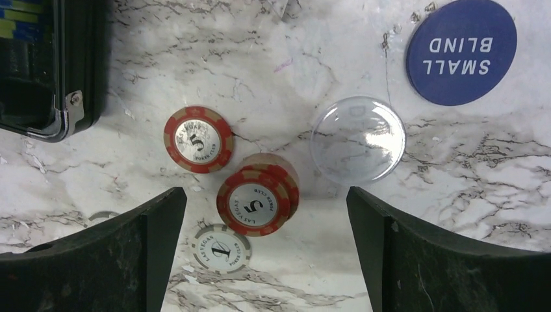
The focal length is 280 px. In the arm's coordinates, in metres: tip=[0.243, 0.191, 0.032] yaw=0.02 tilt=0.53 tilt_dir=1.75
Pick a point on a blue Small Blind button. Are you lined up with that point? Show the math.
Blue Small Blind button: at (462, 49)
Going straight down, the gripper lands at: (267, 193)
Gap right in the picture ~ 0.091 m
Gap up in the picture ~ 0.071 m
Picture right, in the arm's axes = (cos(yaw), sin(yaw)) = (cos(0.02), sin(0.02)) = (1.000, 0.020)
Picture up, in the arm's axes = (-sin(yaw), cos(yaw)) = (-0.020, 1.000)
Move = gap right * picture right + gap up * picture up = 0.091 * (1.000, 0.020) + 0.071 * (-0.020, 1.000) = (0.090, 0.073) m
Target = tip + move = (0.243, 0.191) + (0.090, 0.073) = (0.333, 0.264) m
Distance to move = sqrt(0.090**2 + 0.073**2) = 0.116 m
Lined up (within 0.02 m)? 0.116 >= 0.02, so no
